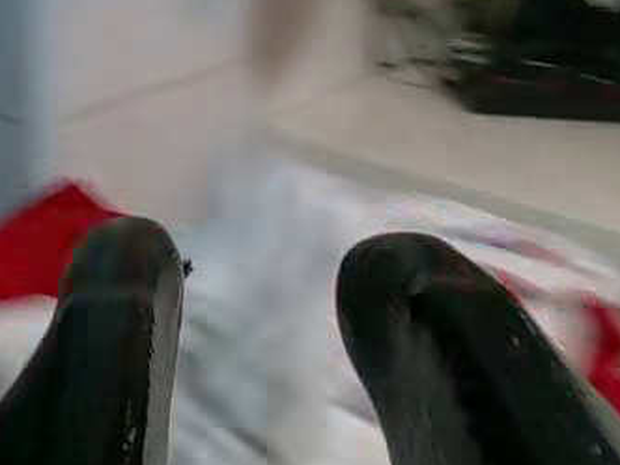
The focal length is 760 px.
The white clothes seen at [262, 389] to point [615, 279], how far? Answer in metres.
Roughly 0.167 metres.

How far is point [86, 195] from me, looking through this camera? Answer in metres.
That's 0.340 metres.

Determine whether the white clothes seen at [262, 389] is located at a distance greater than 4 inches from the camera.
yes

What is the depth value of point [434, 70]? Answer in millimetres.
Looks like 732 millimetres.

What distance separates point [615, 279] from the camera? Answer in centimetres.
Point [615, 279] sits about 29.8 centimetres away.

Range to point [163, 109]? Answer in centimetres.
I'd estimate 41.8 centimetres.

